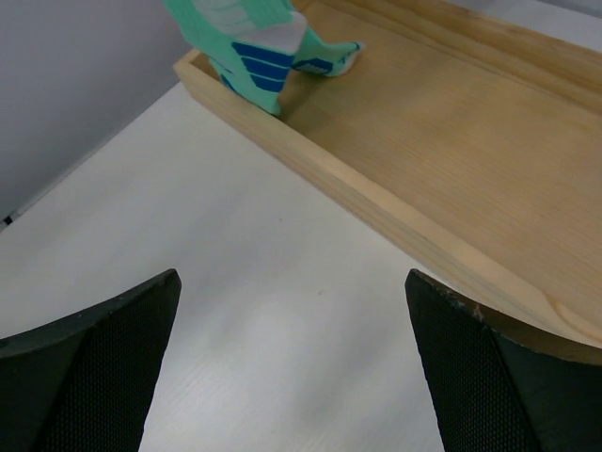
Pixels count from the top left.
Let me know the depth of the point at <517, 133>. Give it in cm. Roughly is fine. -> approx. 35 centimetres
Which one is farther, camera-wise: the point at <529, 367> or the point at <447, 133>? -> the point at <447, 133>
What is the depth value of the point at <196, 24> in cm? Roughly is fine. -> approx. 27 centimetres
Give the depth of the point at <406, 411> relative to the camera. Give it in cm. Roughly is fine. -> approx. 27 centimetres
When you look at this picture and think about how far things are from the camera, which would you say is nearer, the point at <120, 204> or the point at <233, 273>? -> the point at <233, 273>
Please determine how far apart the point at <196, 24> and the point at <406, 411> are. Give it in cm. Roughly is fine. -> approx. 32 centimetres
